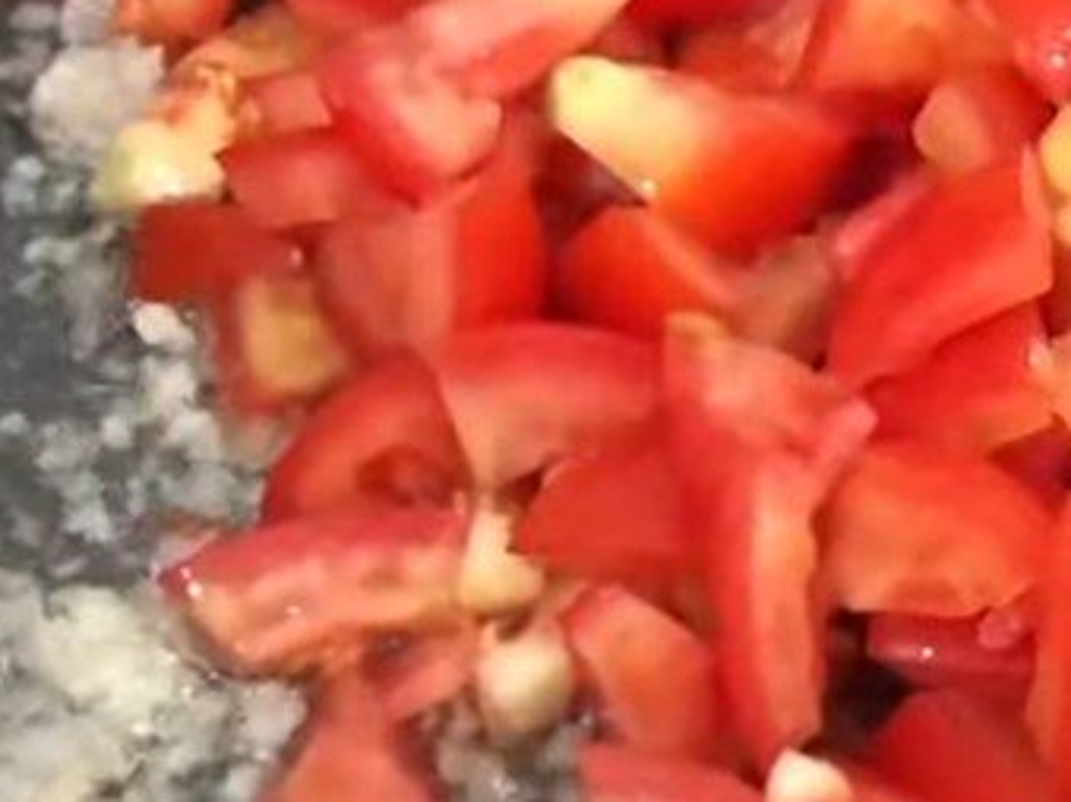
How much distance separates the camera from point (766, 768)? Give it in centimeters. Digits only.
42.9

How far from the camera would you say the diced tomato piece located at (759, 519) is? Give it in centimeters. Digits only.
42.6

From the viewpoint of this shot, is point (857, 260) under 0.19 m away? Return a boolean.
false

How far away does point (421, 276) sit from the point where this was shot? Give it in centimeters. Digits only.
44.8

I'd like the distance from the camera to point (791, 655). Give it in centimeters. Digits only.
42.7

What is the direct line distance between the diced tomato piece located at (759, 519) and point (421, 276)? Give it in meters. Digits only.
0.042

